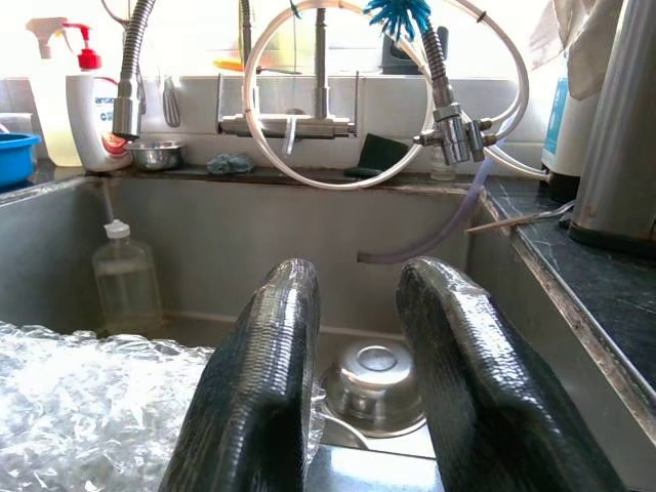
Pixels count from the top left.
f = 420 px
**Question:** What depth does the camera see the spot at pixel [202, 191] at? Round it.
**Answer:** The depth is 23 in.

**Question:** Distance, the spot at pixel [605, 292] to the spot at pixel [226, 107]? Round it.
**Answer:** It's about 20 in.

**Question:** the depth at the spot at pixel [226, 107]? Round it.
**Answer:** The spot at pixel [226, 107] sits about 22 in away.

